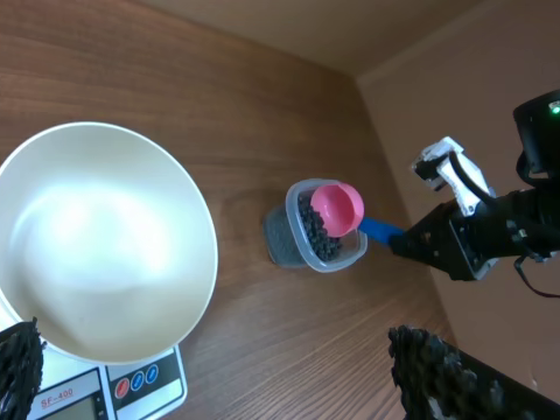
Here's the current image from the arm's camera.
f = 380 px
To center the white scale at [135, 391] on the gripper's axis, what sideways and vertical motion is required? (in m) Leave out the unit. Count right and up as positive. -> -0.075, -0.200
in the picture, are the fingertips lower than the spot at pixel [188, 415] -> no
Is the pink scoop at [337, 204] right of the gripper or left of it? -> right
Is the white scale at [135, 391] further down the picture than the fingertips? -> yes
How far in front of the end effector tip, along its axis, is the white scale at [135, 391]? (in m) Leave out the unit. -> 0.144
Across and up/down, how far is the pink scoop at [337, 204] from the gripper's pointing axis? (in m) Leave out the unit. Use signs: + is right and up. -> 0.148, -0.143
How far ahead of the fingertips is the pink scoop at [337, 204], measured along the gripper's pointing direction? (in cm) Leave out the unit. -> 38.6
